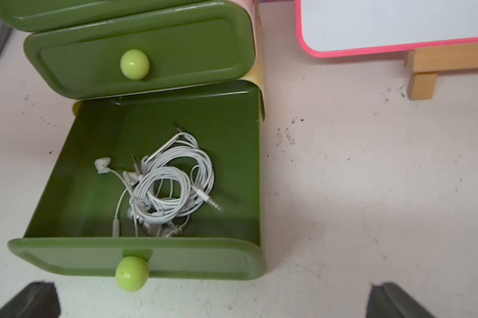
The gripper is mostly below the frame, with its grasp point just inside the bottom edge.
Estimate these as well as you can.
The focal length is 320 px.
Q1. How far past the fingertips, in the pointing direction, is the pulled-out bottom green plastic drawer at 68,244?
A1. 11.7 cm.

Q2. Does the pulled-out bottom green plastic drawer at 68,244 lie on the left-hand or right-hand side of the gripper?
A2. Left.

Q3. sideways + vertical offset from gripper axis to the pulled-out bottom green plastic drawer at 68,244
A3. Left by 11.5 cm and down by 10.2 cm.

